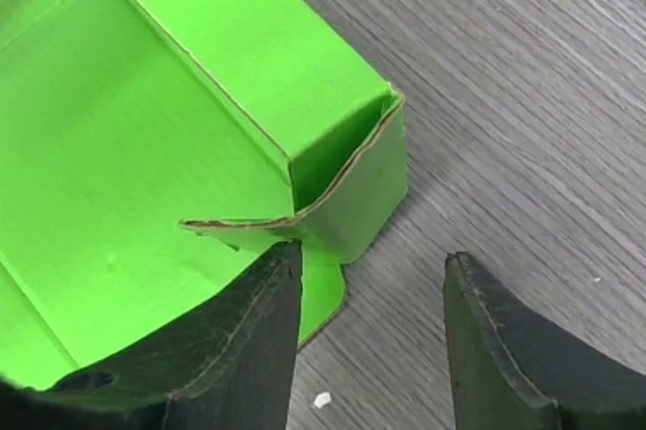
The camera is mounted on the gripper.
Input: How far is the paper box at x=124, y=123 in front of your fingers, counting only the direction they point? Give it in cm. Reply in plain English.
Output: 6.4 cm ahead.
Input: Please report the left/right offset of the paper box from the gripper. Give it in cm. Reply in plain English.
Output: That's 7.7 cm left.
